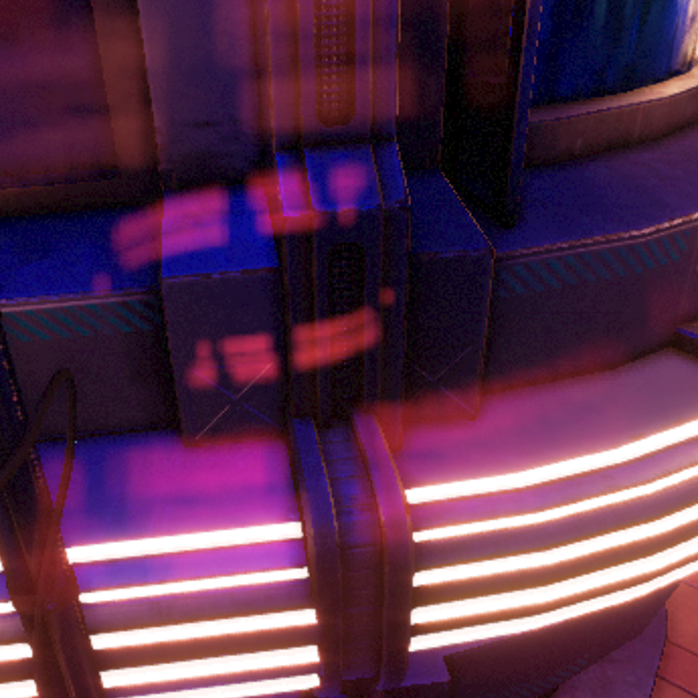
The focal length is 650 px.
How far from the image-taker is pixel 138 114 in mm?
2488

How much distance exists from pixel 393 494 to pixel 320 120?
1.22m

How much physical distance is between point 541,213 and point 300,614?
182cm

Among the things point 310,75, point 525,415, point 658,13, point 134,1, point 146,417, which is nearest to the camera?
point 310,75

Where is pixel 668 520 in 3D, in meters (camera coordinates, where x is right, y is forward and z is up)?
(1.10, 2.51, -0.59)

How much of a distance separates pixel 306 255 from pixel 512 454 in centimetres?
114

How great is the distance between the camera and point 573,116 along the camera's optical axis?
9.88 ft

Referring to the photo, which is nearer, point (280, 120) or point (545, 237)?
point (280, 120)

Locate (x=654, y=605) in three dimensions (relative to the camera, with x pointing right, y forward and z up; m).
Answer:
(1.94, 4.70, -1.64)

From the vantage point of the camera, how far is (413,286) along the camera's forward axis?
7.84 feet

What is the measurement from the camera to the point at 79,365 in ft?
8.00

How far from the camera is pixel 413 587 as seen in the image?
230 cm

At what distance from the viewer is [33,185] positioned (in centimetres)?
257

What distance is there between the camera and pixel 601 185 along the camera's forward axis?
9.80ft

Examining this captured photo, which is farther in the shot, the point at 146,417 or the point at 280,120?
the point at 146,417

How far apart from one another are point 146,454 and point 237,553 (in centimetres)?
63

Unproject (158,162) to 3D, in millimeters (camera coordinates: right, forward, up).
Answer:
(-779, 2497, 762)

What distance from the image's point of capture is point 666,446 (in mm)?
2668

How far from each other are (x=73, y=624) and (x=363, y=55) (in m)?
1.78

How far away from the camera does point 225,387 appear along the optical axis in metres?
2.47

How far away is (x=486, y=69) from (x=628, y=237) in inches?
34.8

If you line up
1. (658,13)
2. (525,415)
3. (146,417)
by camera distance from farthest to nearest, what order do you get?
(658,13) > (525,415) > (146,417)

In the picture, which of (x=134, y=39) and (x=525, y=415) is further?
(x=525, y=415)
